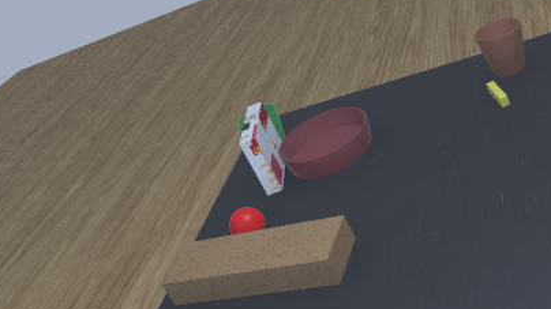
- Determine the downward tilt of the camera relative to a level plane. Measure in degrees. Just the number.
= 24
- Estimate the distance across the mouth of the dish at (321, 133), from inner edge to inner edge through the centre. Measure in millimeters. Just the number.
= 126
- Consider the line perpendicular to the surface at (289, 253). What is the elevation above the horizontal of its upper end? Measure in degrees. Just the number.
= 90
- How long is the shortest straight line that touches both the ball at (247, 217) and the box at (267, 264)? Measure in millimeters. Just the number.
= 10
